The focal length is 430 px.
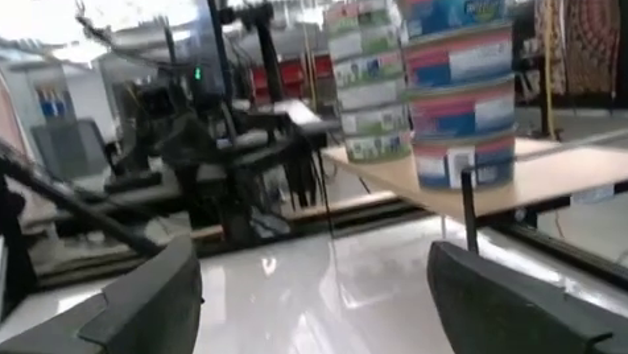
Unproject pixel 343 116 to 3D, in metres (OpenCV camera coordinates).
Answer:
(0.036, -0.075, 0.537)

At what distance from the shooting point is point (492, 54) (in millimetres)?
337

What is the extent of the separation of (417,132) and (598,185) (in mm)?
137

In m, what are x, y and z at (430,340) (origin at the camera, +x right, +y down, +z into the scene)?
(0.111, 0.157, 0.416)

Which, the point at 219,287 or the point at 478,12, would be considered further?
the point at 219,287

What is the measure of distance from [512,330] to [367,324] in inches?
15.82

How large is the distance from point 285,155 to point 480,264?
76.0 cm

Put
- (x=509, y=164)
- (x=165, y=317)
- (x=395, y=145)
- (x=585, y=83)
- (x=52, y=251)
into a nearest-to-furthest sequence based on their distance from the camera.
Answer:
(x=165, y=317) < (x=509, y=164) < (x=395, y=145) < (x=52, y=251) < (x=585, y=83)

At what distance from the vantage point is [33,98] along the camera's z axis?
2852 millimetres

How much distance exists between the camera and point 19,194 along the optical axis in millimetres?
633

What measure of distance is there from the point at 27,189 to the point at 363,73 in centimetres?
54.2

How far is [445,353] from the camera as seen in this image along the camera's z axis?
394 millimetres

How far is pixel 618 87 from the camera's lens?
4.531m

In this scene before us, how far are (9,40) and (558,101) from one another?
4.894 meters

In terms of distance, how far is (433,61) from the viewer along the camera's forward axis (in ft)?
1.118

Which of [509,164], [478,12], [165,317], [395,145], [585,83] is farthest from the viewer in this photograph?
[585,83]

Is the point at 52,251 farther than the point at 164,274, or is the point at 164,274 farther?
the point at 52,251

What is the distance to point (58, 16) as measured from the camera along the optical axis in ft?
9.660

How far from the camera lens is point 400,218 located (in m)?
0.758

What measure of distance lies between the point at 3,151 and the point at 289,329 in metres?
0.513

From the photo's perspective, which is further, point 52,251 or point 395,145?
point 52,251

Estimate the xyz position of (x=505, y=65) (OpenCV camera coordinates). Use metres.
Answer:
(0.151, -0.088, 0.349)

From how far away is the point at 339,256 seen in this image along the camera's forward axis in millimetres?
635
